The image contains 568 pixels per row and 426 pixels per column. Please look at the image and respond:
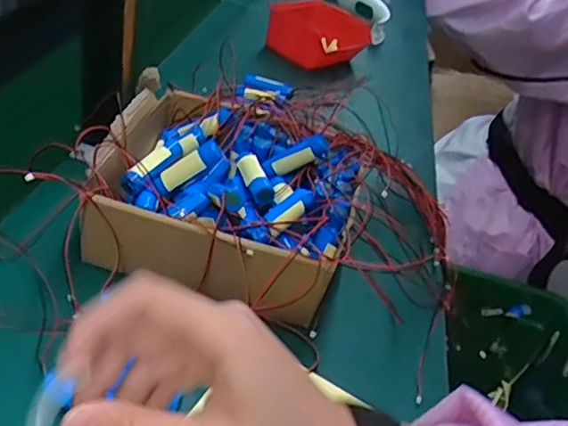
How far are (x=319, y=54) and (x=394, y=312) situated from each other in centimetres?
52.1

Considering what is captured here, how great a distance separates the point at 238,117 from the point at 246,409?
392mm

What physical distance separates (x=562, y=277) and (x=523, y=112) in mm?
338

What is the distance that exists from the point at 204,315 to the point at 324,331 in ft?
0.811

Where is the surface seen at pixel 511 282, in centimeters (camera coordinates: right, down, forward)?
(33.1, 10.2, 86.2)

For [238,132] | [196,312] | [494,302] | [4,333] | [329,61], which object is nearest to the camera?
[196,312]

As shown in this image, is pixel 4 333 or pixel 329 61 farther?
pixel 329 61

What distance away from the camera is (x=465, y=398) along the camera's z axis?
30.6cm

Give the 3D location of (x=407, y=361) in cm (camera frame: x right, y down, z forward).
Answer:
(9.6, 11.5, 45.6)

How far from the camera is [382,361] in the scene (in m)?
0.455

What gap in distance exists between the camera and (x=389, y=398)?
0.443 meters

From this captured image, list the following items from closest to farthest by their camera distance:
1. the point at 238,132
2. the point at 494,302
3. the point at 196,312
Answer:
the point at 196,312, the point at 238,132, the point at 494,302

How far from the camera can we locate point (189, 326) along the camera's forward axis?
23.3 centimetres

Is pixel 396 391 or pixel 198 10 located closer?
pixel 396 391

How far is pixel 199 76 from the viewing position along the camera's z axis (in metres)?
0.692

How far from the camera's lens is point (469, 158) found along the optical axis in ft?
3.103

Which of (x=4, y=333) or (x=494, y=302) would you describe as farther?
(x=494, y=302)

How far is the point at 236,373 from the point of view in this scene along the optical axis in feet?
0.766

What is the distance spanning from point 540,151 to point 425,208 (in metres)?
0.313

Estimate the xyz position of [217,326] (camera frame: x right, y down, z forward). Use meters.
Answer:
(-0.027, 0.045, 0.234)

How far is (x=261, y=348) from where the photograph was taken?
24.1 centimetres

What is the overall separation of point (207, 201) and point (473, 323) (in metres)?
0.569

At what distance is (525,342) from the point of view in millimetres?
905
